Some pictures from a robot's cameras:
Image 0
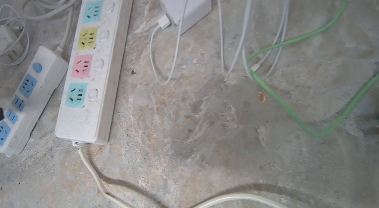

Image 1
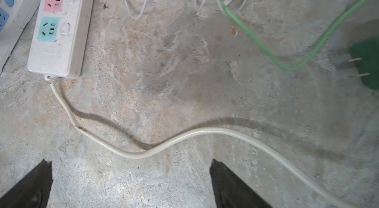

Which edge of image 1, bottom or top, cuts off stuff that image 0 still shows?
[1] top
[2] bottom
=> [1]
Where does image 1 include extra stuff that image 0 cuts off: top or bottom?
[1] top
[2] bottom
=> [2]
